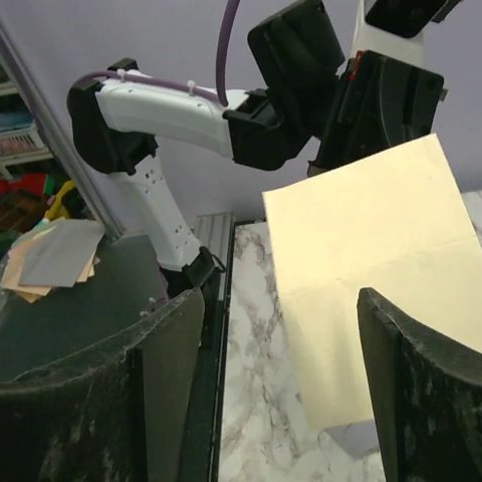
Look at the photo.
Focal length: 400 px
* **left/right shift for the envelope at (408, 256):** right 64 mm
* **the envelope at (408, 256) depth along approach from the gripper tips:** 43 mm
